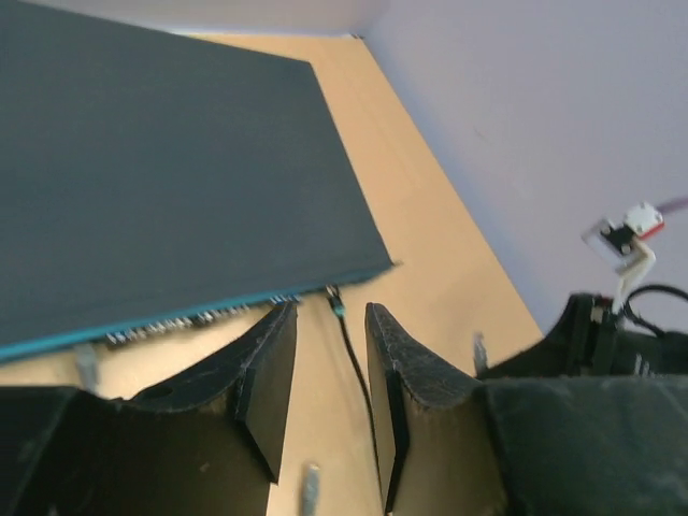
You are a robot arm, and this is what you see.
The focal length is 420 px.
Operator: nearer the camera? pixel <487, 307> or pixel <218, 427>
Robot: Pixel <218, 427>, it seems.
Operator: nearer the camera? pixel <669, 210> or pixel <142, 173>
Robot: Pixel <142, 173>, it seems.
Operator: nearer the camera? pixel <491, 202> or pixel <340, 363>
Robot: Pixel <340, 363>, it seems.
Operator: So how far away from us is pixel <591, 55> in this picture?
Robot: Somewhere near 53.8 cm.
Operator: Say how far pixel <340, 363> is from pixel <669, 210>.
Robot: ~47.4 cm
